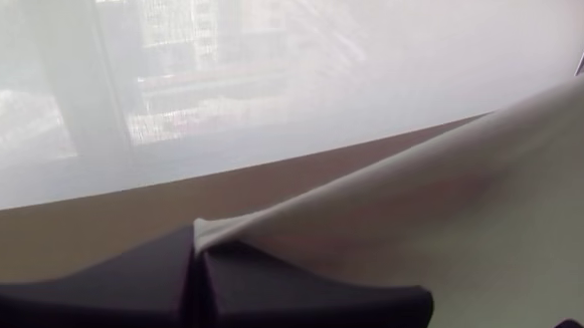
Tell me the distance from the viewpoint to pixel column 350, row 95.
486 millimeters
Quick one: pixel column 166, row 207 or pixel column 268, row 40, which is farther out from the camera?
pixel column 268, row 40
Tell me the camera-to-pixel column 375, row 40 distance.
437 millimeters
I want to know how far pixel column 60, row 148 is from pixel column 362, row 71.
416 millimeters
